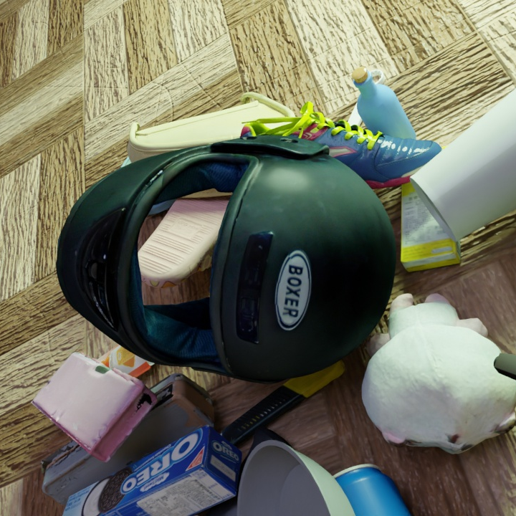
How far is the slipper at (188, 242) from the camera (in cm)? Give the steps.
Edges: (214, 197), (149, 285)
Actual size parallel to the image plane ≈ 14.7 cm
Apparent size = sqrt((214 - 149)^2 + (285 - 197)^2) = 109 px
Focal length ≈ 660 px
Depth = focal length * actual size / apparent size = 660 * 14.7 / 109 = 89.0 cm
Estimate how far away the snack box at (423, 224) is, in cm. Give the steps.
Edges: (410, 180), (425, 269)
Actual size parallel to the image plane ≈ 10.2 cm
Apparent size = sqrt((425 - 410)^2 + (269 - 180)^2) = 90 px
Depth = focal length * actual size / apparent size = 660 * 10.2 / 90 = 74.8 cm
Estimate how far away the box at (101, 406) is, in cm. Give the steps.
Edges: (55, 371), (130, 434)
Actual size parallel to the image plane ≈ 11.5 cm
Apparent size = sqrt((130 - 55)^2 + (434 - 371)^2) = 98 px
Depth = focal length * actual size / apparent size = 660 * 11.5 / 98 = 77.4 cm
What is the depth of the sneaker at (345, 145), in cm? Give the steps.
Edges: (249, 121), (413, 172)
Actual size parallel to the image plane ≈ 19.7 cm
Apparent size = sqrt((413 - 249)^2 + (172 - 121)^2) = 172 px
Depth = focal length * actual size / apparent size = 660 * 19.7 / 172 = 75.6 cm
